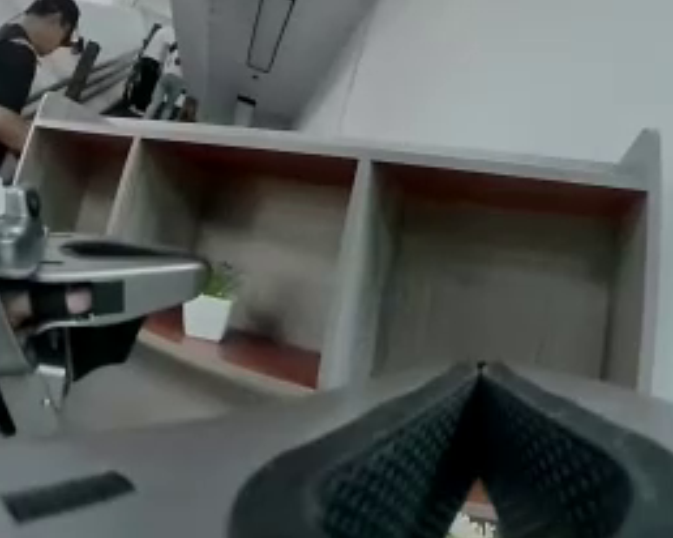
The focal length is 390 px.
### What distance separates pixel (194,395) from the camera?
566 millimetres

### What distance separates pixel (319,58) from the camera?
3224 millimetres

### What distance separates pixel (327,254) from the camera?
502 millimetres

